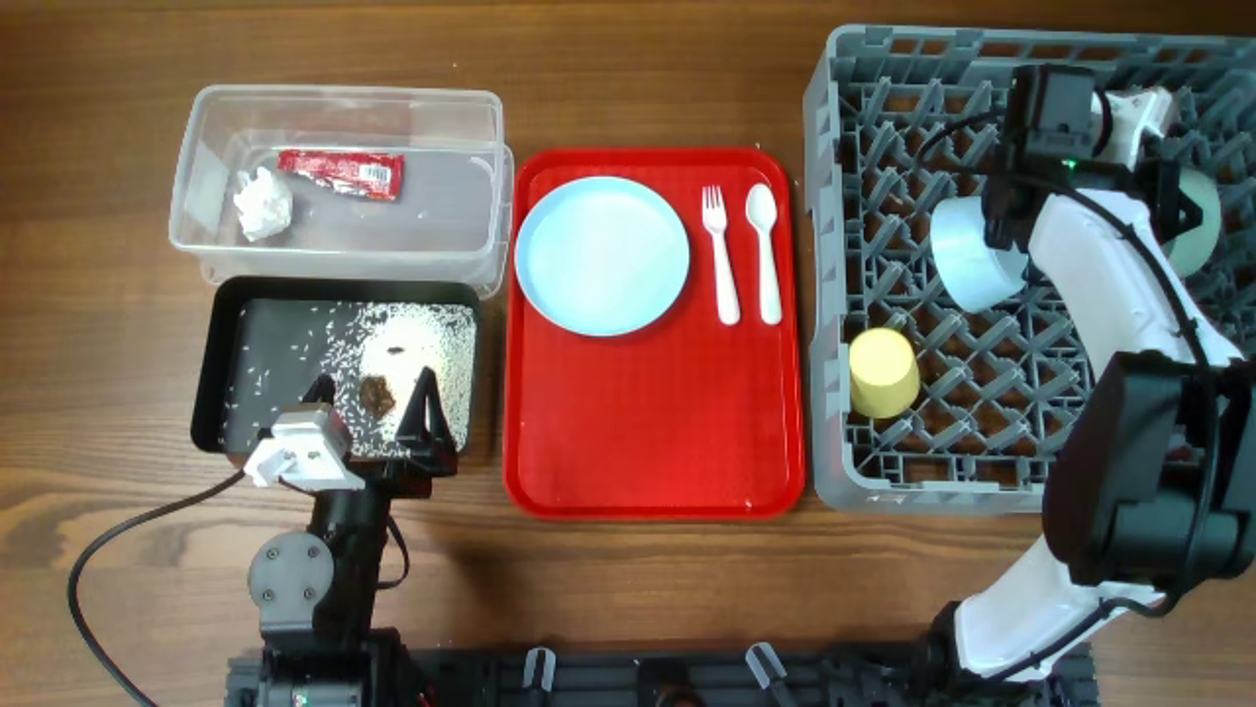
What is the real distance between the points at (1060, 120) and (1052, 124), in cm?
0.6
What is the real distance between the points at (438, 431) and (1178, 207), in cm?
65.4
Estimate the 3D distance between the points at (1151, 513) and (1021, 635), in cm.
16.5
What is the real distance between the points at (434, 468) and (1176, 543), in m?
0.510
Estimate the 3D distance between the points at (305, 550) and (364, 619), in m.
0.096
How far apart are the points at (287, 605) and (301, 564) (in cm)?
2.7
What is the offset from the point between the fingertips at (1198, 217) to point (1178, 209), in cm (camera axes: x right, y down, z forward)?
-2.1, -0.6, -0.6
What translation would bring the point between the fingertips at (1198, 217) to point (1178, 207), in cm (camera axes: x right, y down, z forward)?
-2.4, -0.7, -1.1
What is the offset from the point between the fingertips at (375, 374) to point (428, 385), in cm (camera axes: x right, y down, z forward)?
5.0, 0.9, -2.5
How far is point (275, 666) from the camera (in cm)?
64.1
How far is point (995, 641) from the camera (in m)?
0.630
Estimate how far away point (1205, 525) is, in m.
0.472
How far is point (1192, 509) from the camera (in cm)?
47.4
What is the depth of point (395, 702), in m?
0.703
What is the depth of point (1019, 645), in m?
0.615
